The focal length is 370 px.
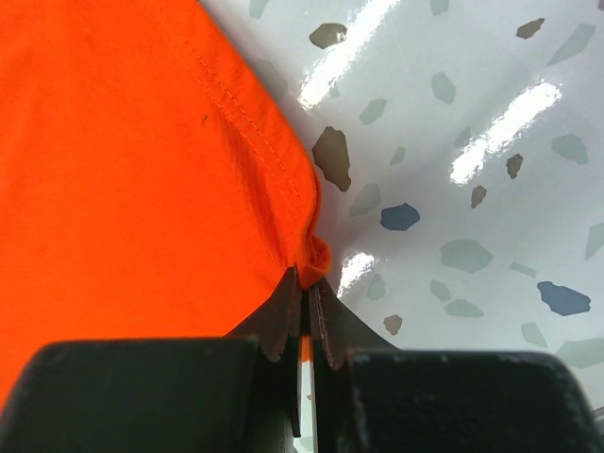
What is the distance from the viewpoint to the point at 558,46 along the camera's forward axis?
119 mm

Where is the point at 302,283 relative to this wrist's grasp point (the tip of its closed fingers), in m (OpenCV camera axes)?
(-0.001, -0.001, -0.025)

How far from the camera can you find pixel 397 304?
17.0 centimetres

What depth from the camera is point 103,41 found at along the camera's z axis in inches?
6.16

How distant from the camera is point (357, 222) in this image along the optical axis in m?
0.160

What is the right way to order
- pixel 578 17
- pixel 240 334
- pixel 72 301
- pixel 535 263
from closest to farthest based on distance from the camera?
pixel 240 334
pixel 578 17
pixel 535 263
pixel 72 301

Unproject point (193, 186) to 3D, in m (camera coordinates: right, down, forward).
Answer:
(-0.053, -0.021, 0.171)

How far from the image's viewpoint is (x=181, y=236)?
0.184 metres

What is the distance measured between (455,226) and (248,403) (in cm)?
13.1

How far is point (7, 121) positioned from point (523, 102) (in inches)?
9.19

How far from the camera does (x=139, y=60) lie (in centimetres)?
15.6

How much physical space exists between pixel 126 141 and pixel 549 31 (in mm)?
173

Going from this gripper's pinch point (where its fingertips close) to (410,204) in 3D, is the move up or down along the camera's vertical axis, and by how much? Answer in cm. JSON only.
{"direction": "up", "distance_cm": 2.9}

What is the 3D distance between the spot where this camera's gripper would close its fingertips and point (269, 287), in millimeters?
37

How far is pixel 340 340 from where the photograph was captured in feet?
0.254

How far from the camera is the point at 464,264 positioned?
154 millimetres

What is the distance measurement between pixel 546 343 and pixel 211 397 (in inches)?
6.76

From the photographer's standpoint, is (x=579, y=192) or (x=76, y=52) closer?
(x=579, y=192)

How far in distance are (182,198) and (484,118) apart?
13.3 centimetres

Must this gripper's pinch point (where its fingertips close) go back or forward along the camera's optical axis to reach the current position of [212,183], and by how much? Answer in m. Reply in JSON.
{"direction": "forward", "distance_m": 0.019}

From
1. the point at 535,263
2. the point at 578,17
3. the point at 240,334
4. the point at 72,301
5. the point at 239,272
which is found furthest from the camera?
the point at 72,301

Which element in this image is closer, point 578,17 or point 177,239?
point 578,17

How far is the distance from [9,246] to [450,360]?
0.267 meters

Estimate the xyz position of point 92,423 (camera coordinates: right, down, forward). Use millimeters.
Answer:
(-18, 16, 30)

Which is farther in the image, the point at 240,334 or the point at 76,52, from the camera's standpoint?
the point at 76,52

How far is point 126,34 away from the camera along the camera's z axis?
15.3cm

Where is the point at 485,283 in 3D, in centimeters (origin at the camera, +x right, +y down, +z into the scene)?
(7.4, 2.2, 15.5)
